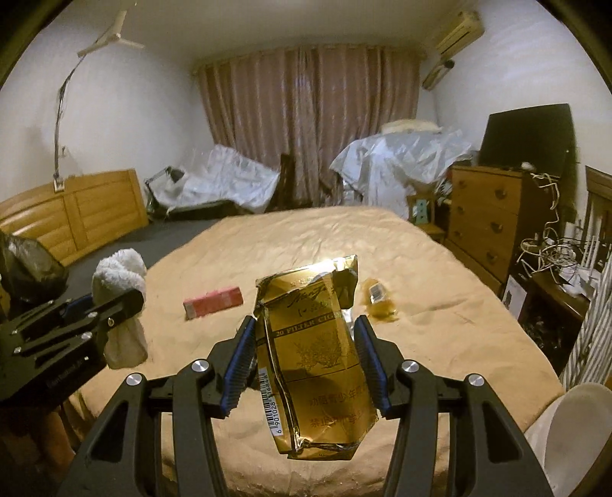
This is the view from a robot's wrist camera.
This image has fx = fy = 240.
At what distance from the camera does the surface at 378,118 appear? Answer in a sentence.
In camera coordinates, the surface at 378,118 has a depth of 2.19 m.
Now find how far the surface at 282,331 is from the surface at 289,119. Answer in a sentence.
The distance separating the surface at 289,119 and the surface at 282,331 is roughly 2.65 m.
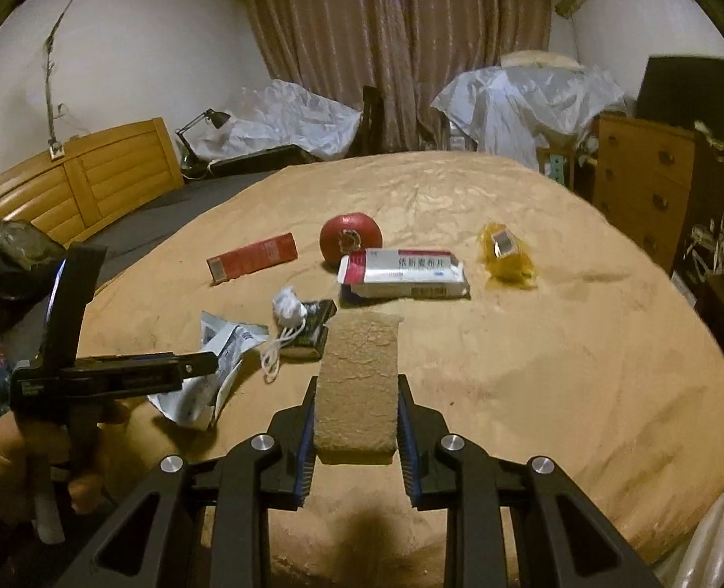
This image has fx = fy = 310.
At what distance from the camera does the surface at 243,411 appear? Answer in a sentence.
In camera coordinates, the surface at 243,411 has a depth of 0.22 m.
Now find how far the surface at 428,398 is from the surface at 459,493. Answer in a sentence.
The distance separating the surface at 459,493 and the surface at 428,398 is roughly 0.16 m.
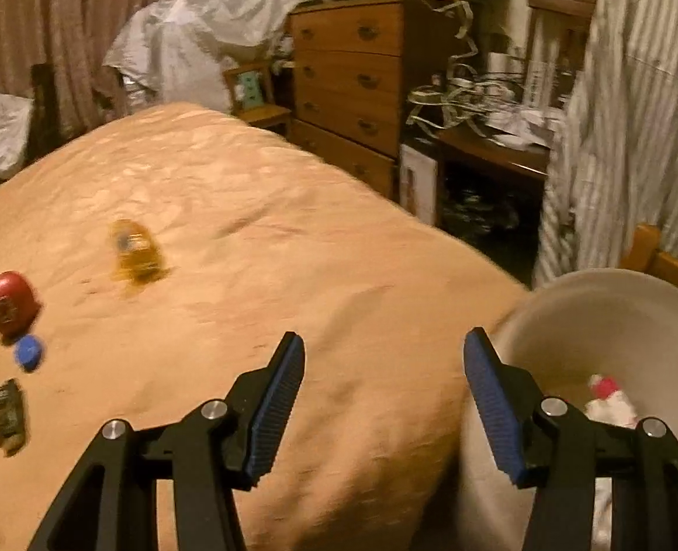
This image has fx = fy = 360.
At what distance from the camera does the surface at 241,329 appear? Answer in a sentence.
In camera coordinates, the surface at 241,329 has a depth of 0.28 m.
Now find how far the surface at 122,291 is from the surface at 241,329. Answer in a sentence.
The distance separating the surface at 241,329 and the surface at 122,291 is roughly 0.16 m.
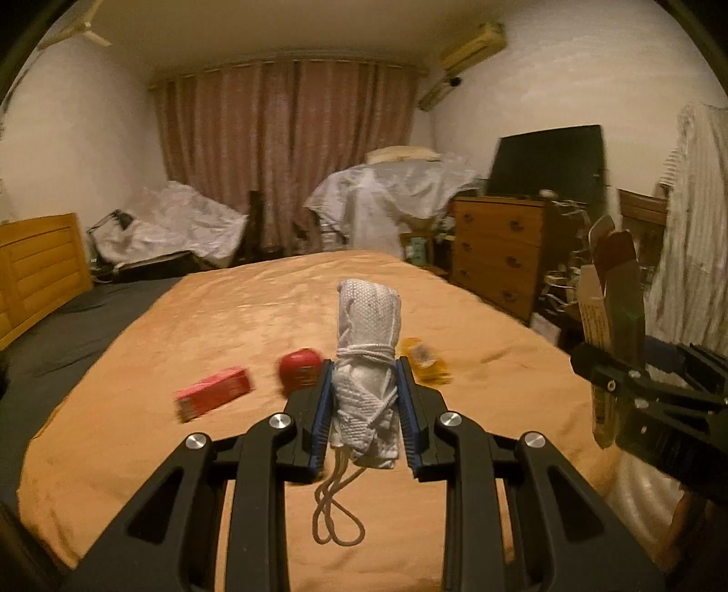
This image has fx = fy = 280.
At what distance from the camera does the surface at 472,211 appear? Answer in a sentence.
In camera coordinates, the surface at 472,211 has a depth of 1.54 m.
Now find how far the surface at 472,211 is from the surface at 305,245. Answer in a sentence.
The distance separating the surface at 305,245 and the surface at 472,211 is roughly 1.50 m.
